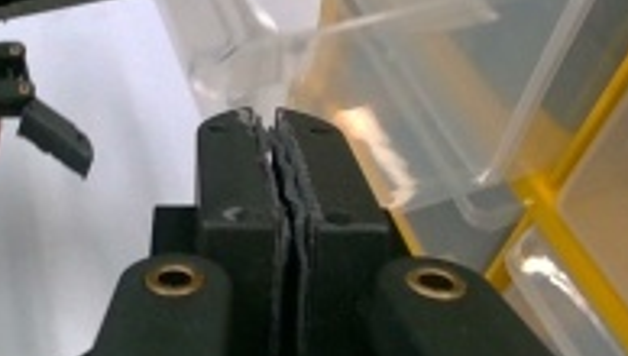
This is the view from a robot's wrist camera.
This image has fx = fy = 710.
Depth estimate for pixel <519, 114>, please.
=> 17.7 centimetres
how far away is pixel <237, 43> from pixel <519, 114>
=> 8.4 centimetres
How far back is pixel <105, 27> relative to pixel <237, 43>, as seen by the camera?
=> 39.7 centimetres
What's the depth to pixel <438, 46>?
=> 14.2 centimetres
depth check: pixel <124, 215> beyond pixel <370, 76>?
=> yes
